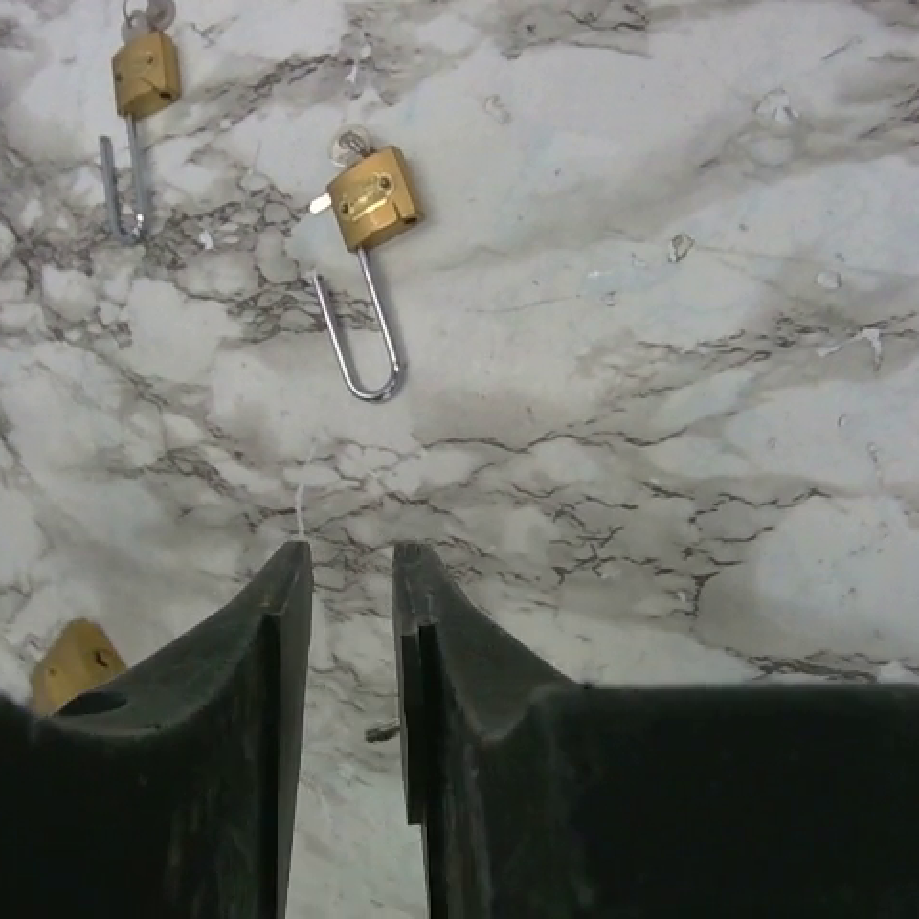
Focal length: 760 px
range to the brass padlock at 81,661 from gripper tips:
21.7 cm
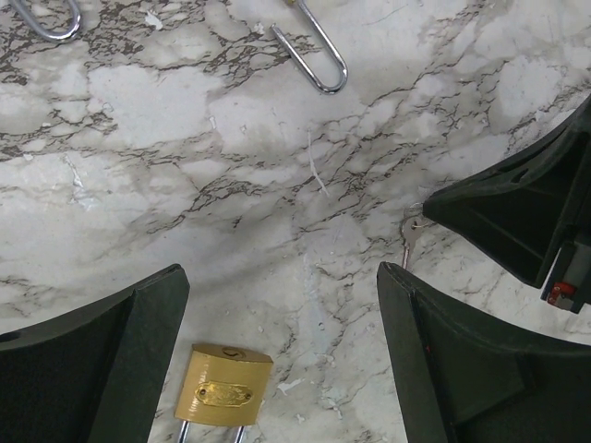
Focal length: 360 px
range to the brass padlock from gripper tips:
8.8 cm
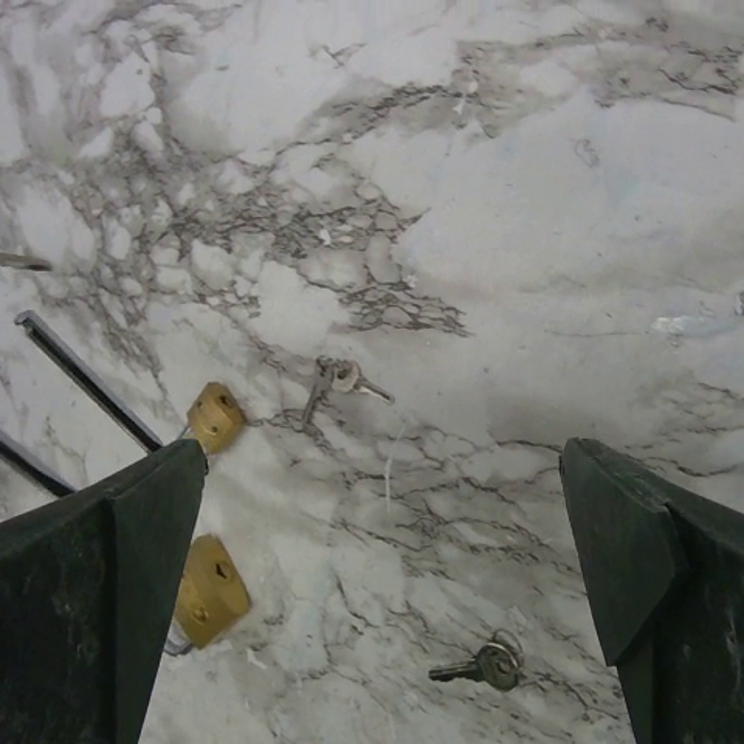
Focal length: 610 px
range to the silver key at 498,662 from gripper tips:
14.3 cm
